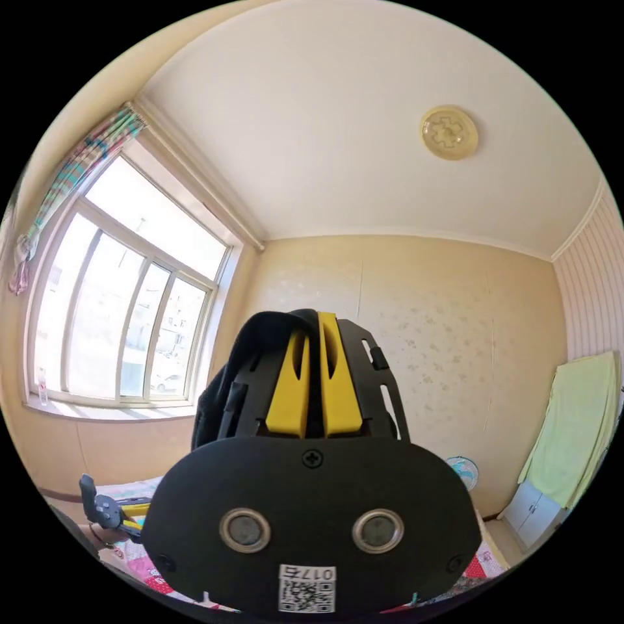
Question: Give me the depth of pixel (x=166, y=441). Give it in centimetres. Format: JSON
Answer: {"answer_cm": 107}

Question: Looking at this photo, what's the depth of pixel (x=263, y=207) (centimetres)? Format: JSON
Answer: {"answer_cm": 175}

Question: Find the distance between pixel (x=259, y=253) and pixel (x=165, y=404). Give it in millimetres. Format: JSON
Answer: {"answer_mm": 2050}

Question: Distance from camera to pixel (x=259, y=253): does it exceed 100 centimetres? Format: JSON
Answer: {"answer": true}

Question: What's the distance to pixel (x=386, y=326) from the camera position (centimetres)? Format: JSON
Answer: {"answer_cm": 150}

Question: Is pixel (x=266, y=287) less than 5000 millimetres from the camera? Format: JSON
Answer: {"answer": true}

